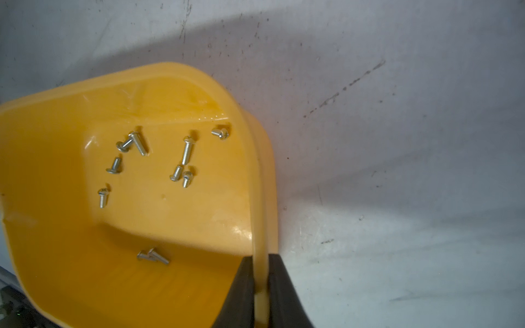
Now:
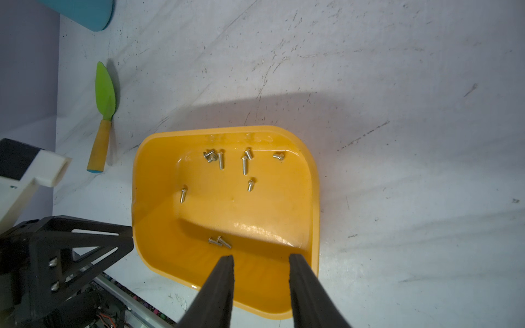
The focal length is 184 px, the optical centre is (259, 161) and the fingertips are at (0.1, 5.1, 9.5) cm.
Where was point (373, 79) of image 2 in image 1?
out of view
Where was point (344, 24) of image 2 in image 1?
out of view
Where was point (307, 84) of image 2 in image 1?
[254, 7]
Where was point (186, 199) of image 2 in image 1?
[108, 202]
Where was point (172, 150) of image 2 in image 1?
[69, 129]
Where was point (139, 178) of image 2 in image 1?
[6, 179]
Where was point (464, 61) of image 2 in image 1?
out of view
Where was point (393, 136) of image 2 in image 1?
[390, 87]
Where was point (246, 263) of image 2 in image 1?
[186, 286]
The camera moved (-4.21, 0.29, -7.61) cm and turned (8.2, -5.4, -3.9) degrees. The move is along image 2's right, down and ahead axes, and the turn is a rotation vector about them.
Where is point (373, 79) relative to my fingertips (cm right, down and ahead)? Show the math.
Same point in image 1: out of view, so can't triangulate
Depth: about 19.0 cm
Right of the camera: about 11.8 cm
Down from the camera: about -7.9 cm
From the fingertips = (right, down, depth) - fingertips = (11.8, -7.9, 19.0) - (0.1, 5.1, 9.5) = (11.7, -13.0, 9.5) cm
Between the fingers? no
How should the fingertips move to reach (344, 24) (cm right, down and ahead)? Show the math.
Same point in image 1: out of view, so can't triangulate
Depth: about 20.2 cm
Right of the camera: about 9.4 cm
Down from the camera: about -14.0 cm
From the fingertips = (right, down, depth) - fingertips = (9.4, -14.0, 20.2) - (0.1, 5.1, 9.5) = (9.3, -19.1, 10.7) cm
Between the fingers? no
